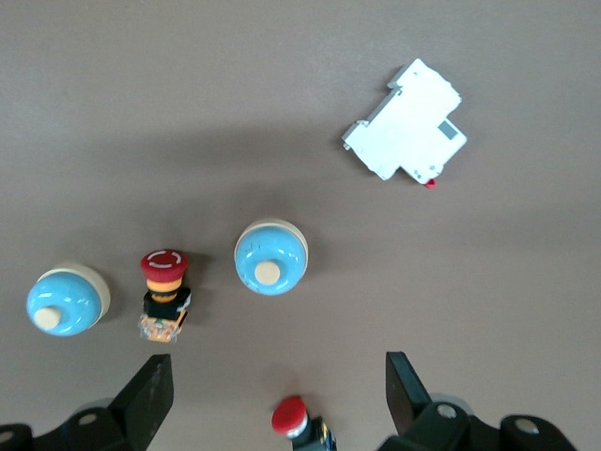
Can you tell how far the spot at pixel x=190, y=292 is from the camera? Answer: around 331 mm
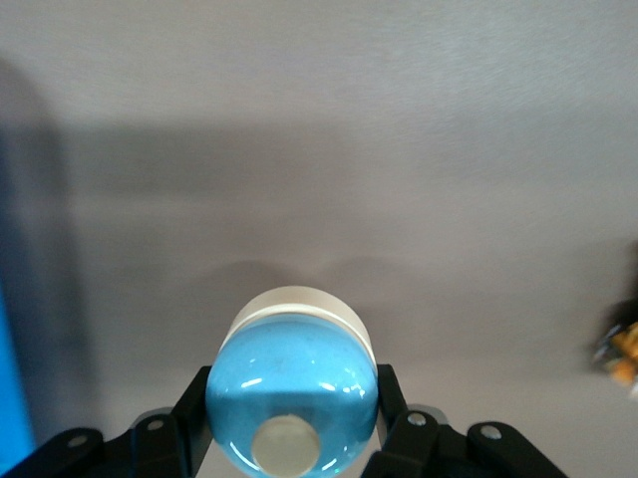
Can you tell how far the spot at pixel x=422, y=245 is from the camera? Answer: around 187 mm
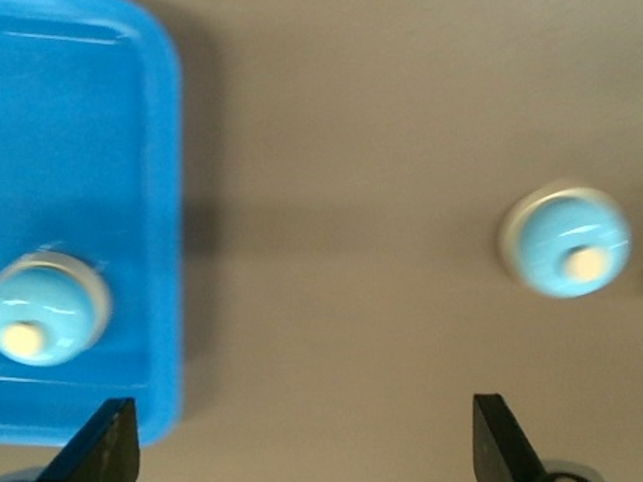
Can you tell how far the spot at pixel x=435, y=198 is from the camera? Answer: around 331 mm
